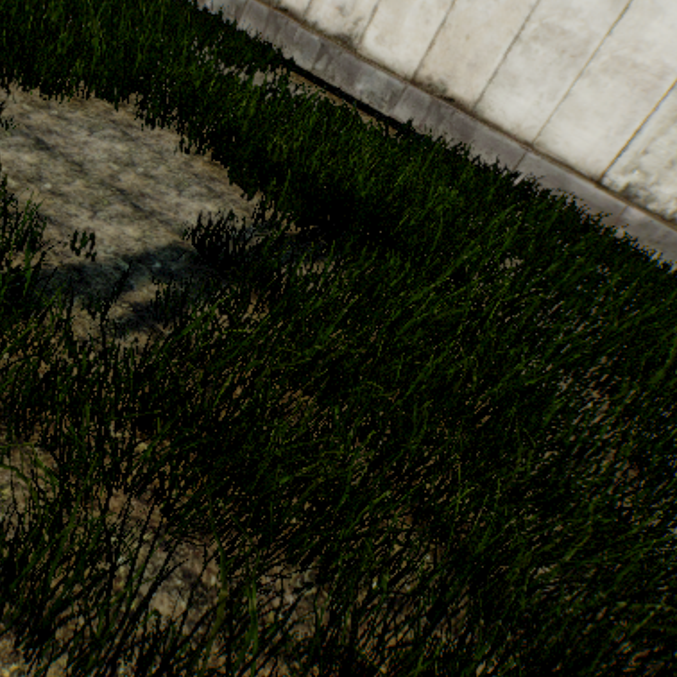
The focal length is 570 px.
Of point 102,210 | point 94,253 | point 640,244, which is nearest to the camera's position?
point 94,253

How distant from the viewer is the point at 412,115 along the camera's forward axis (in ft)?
35.1

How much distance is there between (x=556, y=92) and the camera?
989 centimetres

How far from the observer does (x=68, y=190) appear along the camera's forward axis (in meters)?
3.70

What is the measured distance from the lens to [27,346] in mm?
2419

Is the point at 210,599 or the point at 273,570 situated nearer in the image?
the point at 210,599

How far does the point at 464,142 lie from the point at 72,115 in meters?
7.62

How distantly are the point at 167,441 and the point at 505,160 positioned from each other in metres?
9.51

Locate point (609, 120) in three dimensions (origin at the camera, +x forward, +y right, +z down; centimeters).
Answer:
(982, 430, -356)

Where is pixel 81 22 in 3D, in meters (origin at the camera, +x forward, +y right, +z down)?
(5.79, -2.84, -3.49)

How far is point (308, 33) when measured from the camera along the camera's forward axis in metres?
10.7

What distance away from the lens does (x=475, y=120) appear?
10.4 meters

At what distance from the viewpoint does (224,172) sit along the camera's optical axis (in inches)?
208

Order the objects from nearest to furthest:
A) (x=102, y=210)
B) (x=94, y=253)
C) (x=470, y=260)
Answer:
(x=94, y=253) → (x=102, y=210) → (x=470, y=260)

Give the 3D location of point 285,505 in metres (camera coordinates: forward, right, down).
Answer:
(2.08, -0.20, 0.59)

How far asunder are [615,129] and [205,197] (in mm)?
7902

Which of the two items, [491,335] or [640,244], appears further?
[640,244]

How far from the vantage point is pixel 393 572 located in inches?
97.5

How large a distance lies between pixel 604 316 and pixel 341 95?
717cm

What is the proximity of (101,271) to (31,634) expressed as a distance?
6.94 ft

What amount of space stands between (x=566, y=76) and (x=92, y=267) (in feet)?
30.2

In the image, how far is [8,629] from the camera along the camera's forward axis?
1552 mm
